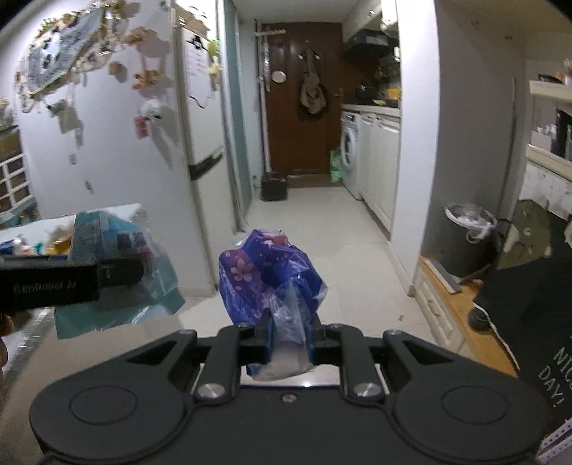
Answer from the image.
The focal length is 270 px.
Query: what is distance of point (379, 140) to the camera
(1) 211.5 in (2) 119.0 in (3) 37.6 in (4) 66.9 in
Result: 4
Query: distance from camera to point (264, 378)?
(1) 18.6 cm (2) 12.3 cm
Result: 2
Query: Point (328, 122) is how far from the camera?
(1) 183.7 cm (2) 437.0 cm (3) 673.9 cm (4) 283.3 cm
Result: 4
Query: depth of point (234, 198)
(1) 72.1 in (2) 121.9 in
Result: 1
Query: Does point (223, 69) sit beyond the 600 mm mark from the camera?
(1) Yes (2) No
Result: 1
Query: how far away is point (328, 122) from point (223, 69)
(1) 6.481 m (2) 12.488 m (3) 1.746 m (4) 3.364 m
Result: 3
